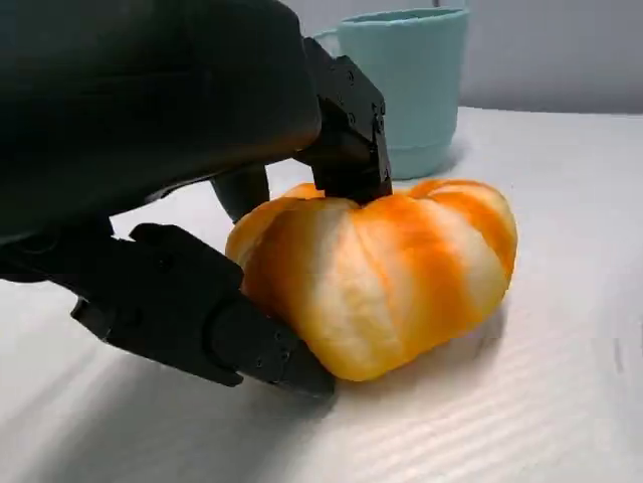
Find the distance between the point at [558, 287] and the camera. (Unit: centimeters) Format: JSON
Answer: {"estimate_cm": 16.7}
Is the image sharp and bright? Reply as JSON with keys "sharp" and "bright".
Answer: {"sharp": false, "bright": true}
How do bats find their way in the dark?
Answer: Most bats use echolocation, listening for echoes of their own calls.
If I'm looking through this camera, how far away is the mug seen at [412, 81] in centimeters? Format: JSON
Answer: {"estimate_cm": 22.2}
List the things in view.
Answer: black gripper, orange and cream bread roll, light teal mug, white surface
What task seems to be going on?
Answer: gripping a soft-looking striped item
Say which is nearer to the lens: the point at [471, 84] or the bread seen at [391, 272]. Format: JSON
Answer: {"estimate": "bread seen at [391, 272]"}
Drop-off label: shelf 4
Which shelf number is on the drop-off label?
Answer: shelf 4
